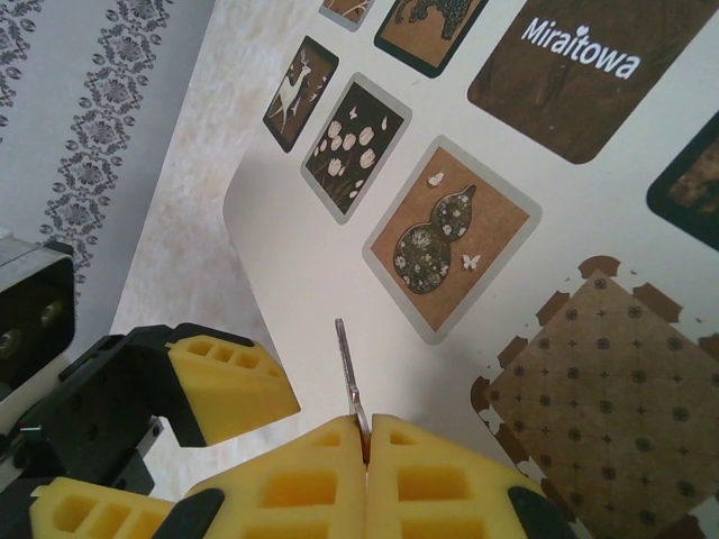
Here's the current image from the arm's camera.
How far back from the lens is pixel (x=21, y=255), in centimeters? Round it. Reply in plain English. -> In camera coordinates, pixel (x=21, y=255) has a depth of 14 cm.
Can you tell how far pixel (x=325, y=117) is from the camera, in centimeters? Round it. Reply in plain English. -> Seen from the camera, pixel (x=325, y=117) lies at a depth of 15 cm.
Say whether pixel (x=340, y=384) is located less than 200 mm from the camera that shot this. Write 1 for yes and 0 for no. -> 1
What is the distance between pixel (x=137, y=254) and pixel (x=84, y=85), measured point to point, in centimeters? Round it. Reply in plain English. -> A straight line from pixel (x=137, y=254) to pixel (x=84, y=85) would be 23 cm long.
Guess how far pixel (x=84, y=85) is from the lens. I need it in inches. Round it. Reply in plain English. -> The distance from the camera to pixel (x=84, y=85) is 23 in.
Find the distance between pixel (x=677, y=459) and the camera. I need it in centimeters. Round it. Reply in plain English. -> In camera coordinates, pixel (x=677, y=459) has a depth of 6 cm.
